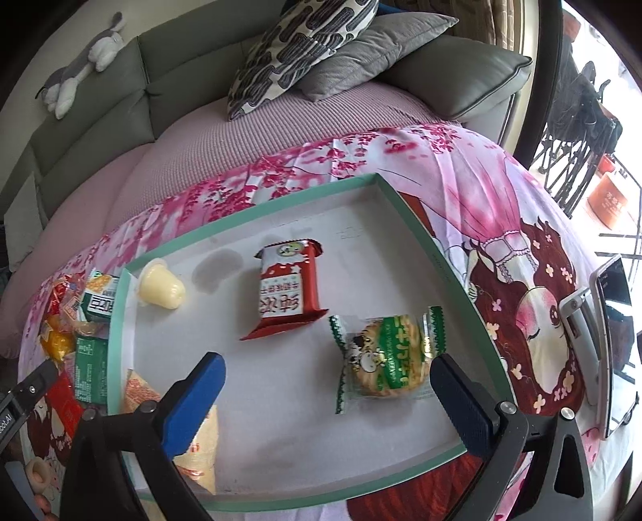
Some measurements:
jelly cup (x, y): (161, 287)
the green round biscuit pack depth from viewpoint (centimetres): 13.6
true distance the spot at pixel (238, 131) to the spot at pixel (420, 217) (centimetres): 35.4
green-rimmed white tray in frame: Yes
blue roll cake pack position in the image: Blue roll cake pack not found
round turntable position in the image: Round turntable not visible
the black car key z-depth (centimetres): Not in view
the red wafer pack camera distance (centimetres): 16.5
depth of the spot at pixel (413, 249) (centimetres): 19.2
